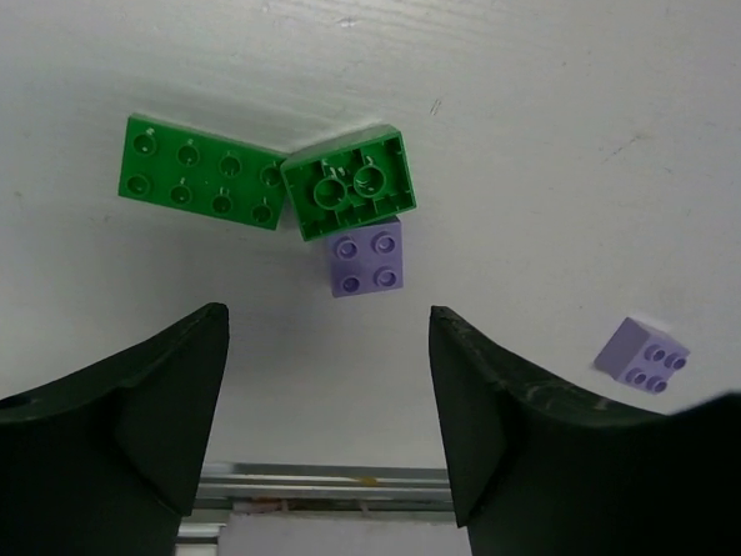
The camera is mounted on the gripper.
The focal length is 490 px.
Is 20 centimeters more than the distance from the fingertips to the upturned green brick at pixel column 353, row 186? Yes.
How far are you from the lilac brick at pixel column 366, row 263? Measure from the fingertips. Approximately 6.1 centimeters.
